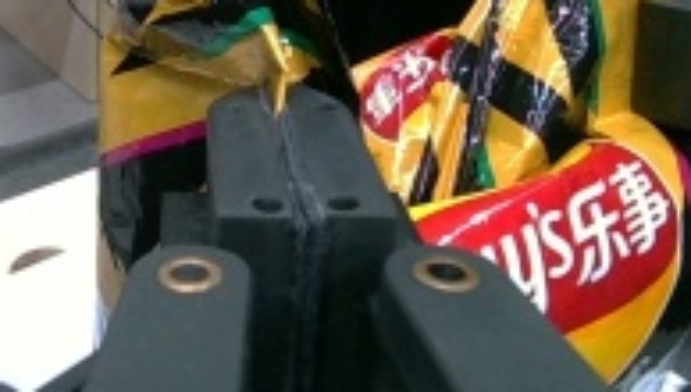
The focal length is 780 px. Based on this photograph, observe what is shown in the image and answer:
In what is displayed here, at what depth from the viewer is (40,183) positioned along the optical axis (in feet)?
4.861

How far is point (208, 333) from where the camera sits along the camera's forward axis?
0.209ft

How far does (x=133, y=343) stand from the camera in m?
0.062

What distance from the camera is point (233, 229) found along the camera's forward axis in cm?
8.0

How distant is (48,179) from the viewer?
59.06 inches

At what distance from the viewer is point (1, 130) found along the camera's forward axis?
159.1 cm

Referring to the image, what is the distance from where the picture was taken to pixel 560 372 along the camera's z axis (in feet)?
0.212

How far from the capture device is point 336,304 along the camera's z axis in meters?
0.083
